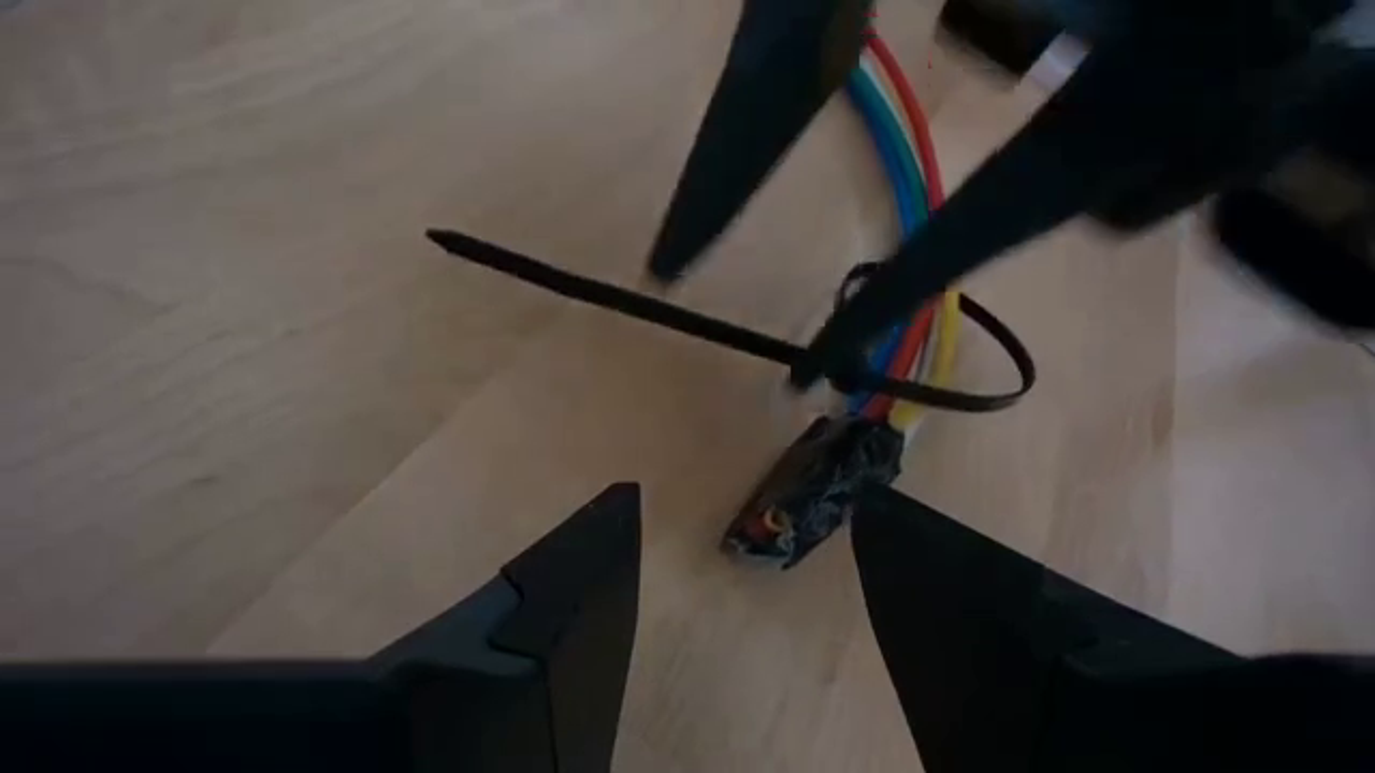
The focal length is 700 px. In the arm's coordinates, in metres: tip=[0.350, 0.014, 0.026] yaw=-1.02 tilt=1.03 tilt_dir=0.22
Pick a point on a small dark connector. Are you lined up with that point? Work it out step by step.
Small dark connector: at (813, 492)
Where the gripper would land if it went straight down: (674, 569)
Error right in the picture ≈ 0.021 m
Error up in the picture ≈ 0.014 m
Picture right, in the arm's axes = (cos(yaw), sin(yaw)) = (cos(-1.02), sin(-1.02)) = (0.523, -0.852)
Picture up, in the arm's axes = (-sin(yaw), cos(yaw)) = (0.852, 0.523)
Move = error right · picture right + error up · picture up = 0.021 · (0.523, -0.852) + 0.014 · (0.852, 0.523) = (0.023, -0.011) m
Target = tip + move = (0.350, 0.014) + (0.023, -0.011) = (0.373, 0.003) m
Length of the move = √(0.023² + (-0.011)²) = 0.025 m
Lined up (within 0.02 m)? 0.025 ≥ 0.02, so no
